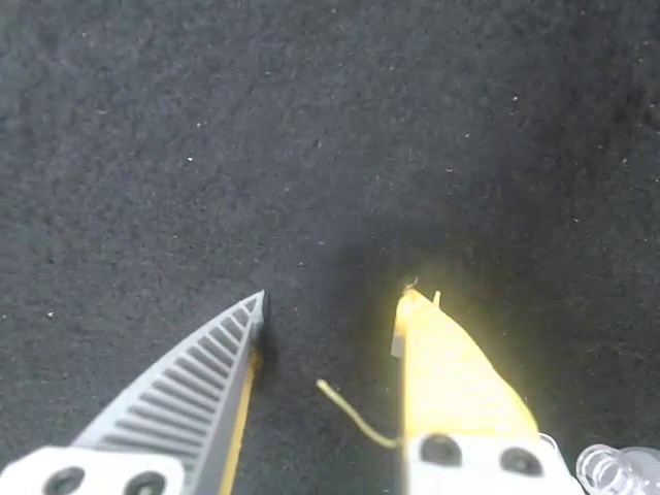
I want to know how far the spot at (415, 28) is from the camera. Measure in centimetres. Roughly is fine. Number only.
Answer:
14
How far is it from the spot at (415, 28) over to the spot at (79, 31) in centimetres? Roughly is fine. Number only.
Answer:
10
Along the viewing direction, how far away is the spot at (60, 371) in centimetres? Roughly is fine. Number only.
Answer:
17
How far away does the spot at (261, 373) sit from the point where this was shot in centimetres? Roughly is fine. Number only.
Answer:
18
